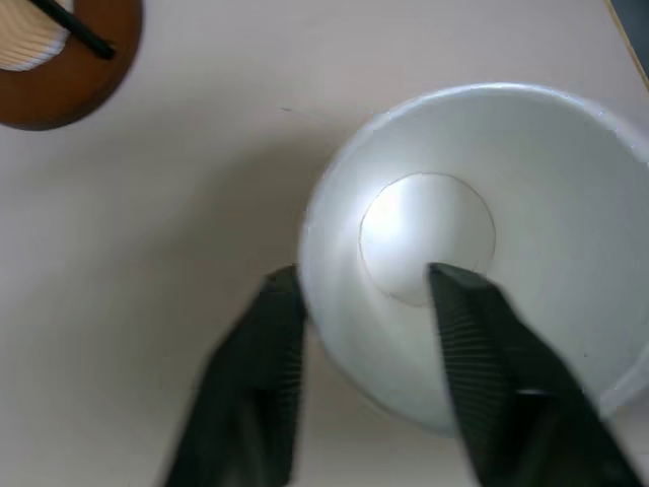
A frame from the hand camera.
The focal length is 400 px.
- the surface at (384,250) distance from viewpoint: 144 millimeters
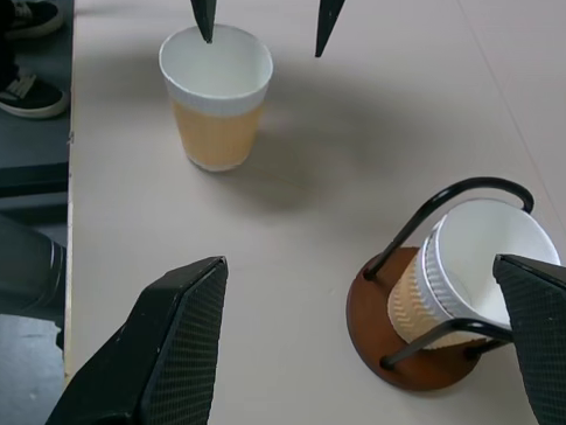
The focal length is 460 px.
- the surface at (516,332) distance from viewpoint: 93 millimeters
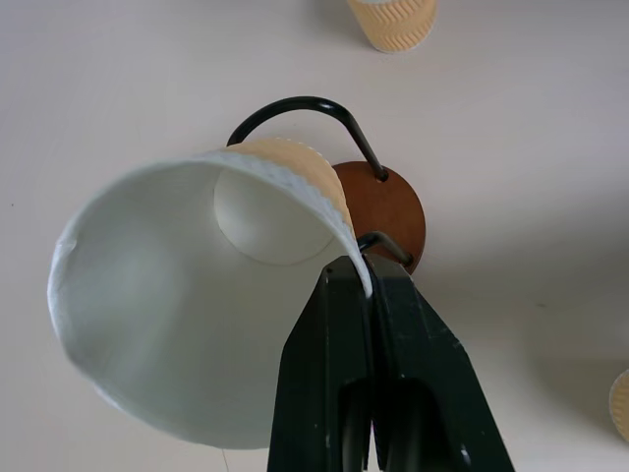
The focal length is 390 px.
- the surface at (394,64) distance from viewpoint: 301 millimeters
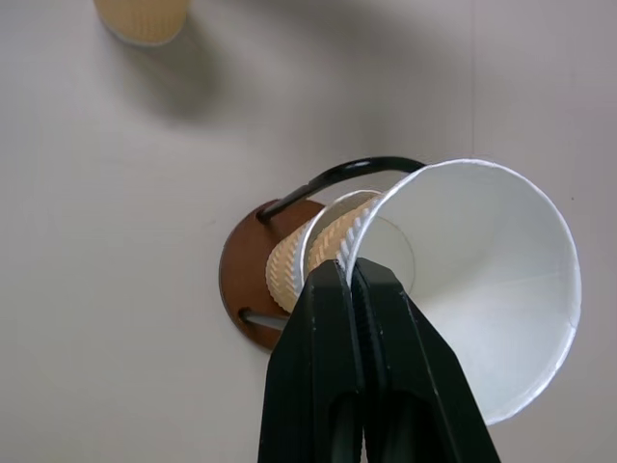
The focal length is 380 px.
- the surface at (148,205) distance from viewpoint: 237 millimeters
